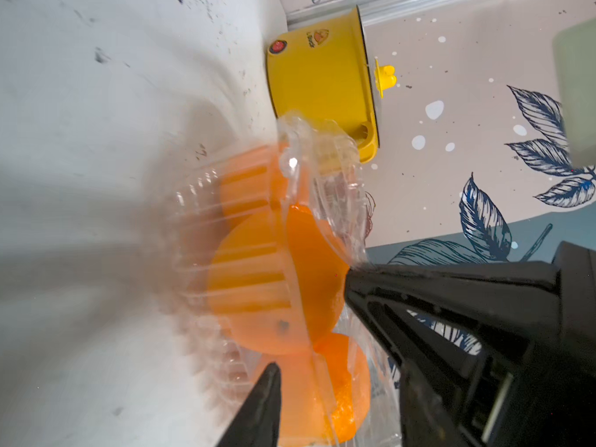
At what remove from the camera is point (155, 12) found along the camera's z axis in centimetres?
18.1

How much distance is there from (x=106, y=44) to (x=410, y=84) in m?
0.481

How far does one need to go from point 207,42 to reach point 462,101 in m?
0.417

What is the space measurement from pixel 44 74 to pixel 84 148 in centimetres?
2.6

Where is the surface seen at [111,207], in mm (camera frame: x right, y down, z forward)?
(-77, -7, 138)

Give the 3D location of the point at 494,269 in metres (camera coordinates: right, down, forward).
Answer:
(0.074, 0.016, 0.104)

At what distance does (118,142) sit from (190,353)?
105 millimetres

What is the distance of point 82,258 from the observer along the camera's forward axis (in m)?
0.124

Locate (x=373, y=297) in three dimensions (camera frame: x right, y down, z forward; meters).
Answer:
(0.033, 0.030, 0.126)

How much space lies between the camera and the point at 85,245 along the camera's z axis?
0.125 metres

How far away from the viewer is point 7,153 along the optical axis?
0.341 ft

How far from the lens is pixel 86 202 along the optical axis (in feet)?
0.418

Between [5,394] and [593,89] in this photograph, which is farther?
[5,394]

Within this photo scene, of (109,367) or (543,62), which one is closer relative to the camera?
(109,367)

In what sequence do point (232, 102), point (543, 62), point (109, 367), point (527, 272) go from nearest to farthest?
point (527, 272) < point (109, 367) < point (232, 102) < point (543, 62)

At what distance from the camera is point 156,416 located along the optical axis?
147mm

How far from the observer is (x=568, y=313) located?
3.00 inches

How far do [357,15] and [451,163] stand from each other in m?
0.260

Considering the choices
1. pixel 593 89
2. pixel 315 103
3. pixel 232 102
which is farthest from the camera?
pixel 315 103

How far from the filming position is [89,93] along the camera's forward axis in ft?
0.437

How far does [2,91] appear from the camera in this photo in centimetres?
10.5

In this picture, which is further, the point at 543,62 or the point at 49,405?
the point at 543,62

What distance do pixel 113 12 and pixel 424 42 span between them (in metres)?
0.524
